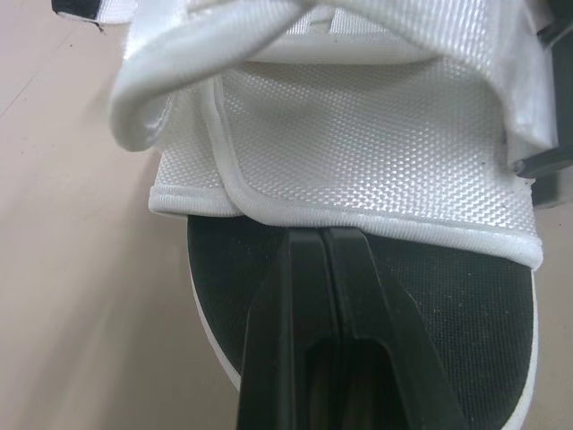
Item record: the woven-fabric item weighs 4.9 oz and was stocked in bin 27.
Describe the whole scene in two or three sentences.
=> A close-up shows a white woven-fabric item with straps and a flat, dark, rounded part with a pale rim, resting on a plain beige surface. Dark gripper fingers reach in from the bottom of the photo, their tips at the edge of the white fabric.
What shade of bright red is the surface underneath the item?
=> It isn't red; it's beige.
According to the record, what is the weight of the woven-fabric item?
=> 4.9 oz
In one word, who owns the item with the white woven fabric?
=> Unknown
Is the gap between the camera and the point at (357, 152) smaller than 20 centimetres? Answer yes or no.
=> yes
